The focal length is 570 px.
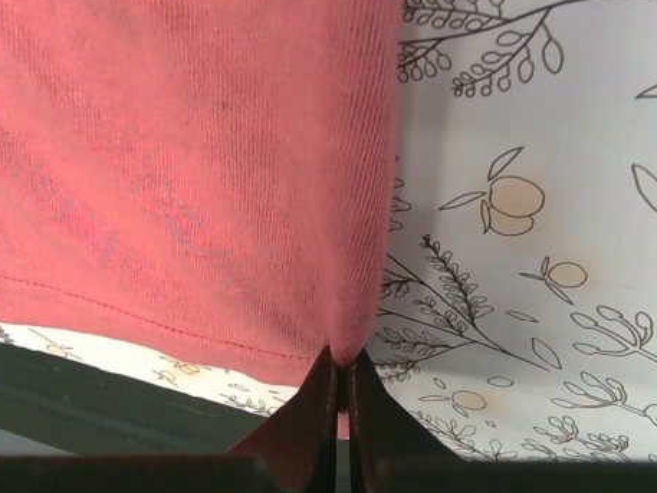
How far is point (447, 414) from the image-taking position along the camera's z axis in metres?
0.153

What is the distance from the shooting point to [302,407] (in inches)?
3.90

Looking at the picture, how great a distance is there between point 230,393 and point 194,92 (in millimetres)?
116

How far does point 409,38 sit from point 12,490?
7.4 cm

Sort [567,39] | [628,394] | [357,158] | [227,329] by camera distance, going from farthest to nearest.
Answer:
[227,329]
[628,394]
[357,158]
[567,39]

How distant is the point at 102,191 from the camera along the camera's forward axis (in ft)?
0.442

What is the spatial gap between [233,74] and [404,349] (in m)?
0.076

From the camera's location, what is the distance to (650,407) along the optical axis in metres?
0.122

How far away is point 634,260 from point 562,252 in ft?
0.039

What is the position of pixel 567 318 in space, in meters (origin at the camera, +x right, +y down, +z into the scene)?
(0.048, 0.015, 0.112)

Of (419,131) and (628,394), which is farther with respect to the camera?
(628,394)

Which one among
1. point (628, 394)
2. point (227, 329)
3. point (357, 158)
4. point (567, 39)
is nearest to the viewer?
point (567, 39)

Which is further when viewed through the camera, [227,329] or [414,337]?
[227,329]

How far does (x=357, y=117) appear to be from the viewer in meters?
0.093

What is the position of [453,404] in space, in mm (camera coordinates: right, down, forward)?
(34, 43, 148)

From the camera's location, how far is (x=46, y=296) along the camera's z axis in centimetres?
18.3

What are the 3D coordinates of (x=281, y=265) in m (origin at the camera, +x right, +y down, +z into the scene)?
(-0.011, 0.004, 0.129)

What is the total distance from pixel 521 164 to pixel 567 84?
0.015 metres

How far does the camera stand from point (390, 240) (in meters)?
0.114

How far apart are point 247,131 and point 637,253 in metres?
0.073

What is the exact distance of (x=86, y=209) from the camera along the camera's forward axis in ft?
0.467

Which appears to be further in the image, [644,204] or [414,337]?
[414,337]

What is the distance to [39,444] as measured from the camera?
335 mm
